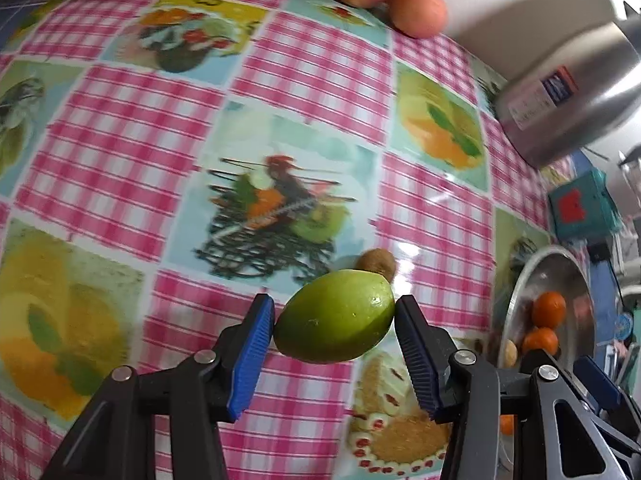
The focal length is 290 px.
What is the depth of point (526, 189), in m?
0.29
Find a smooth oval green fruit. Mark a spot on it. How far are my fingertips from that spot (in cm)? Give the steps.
Where the fingertips would meet: pixel (330, 299), depth ≈ 13.1 cm
Smooth oval green fruit: pixel (340, 314), depth ≈ 10.5 cm
Forward = object depth - fingertip depth = 10.5 - 13.1 = -2.6 cm
Right of the fingertips ≈ 0.4 cm
Down from the fingertips ≈ -0.1 cm
Distance = √(forward² + right² + down²) = √((-2.6)² + 0.4² + (-0.1)²) = 2.6 cm
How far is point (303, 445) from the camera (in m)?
0.14
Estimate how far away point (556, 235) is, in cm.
29.7
